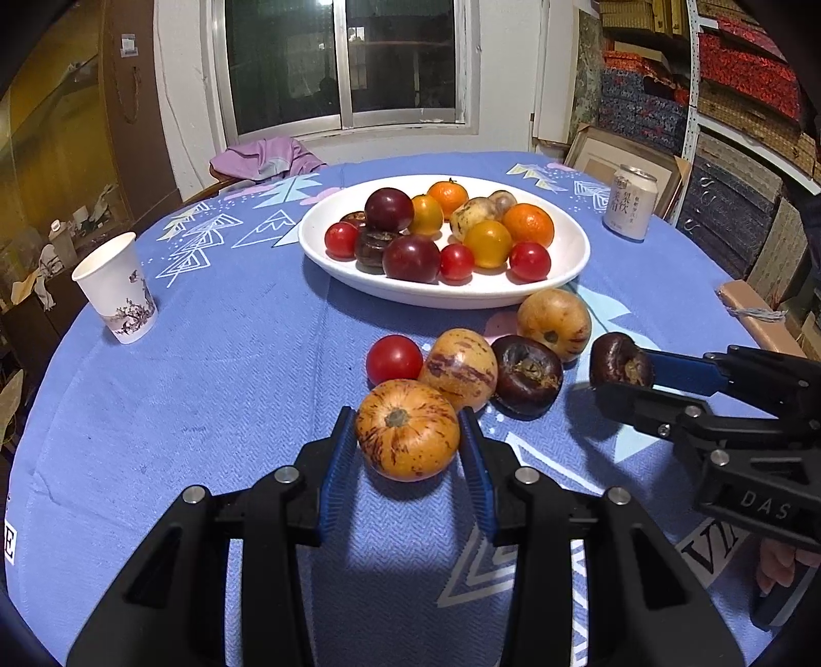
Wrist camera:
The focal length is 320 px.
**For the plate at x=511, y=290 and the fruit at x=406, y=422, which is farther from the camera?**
the plate

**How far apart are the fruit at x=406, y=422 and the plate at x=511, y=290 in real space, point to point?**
10 centimetres

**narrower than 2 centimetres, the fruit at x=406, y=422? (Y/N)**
N

